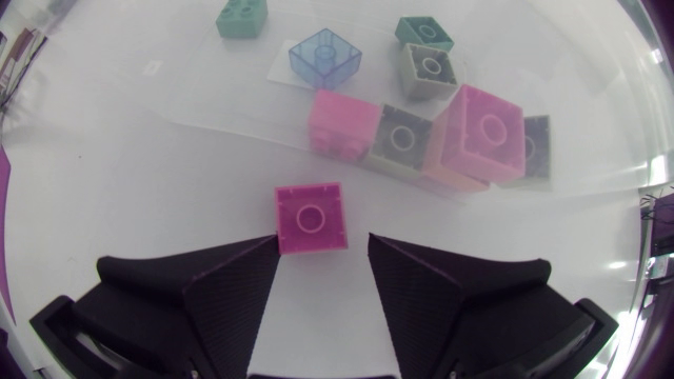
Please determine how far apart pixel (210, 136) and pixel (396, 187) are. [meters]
That's roughly 0.118m.
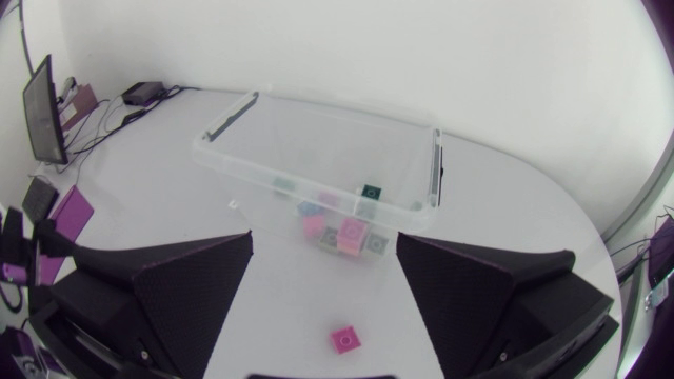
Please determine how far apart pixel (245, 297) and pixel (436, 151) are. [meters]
That's roughly 0.320m.
